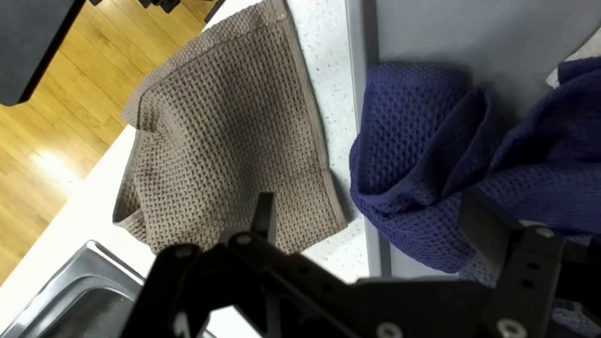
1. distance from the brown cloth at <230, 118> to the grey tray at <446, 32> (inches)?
Approximately 6.5 inches.
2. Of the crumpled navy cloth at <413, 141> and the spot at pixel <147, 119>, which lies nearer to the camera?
The crumpled navy cloth at <413, 141>, I think.
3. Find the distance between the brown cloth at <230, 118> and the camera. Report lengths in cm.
That's 25.5 centimetres.
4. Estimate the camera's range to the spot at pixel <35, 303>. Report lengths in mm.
446 millimetres or so.
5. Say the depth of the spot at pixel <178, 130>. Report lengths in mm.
The camera is 250 millimetres from the spot at pixel <178, 130>.
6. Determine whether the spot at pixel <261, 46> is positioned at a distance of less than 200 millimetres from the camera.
no
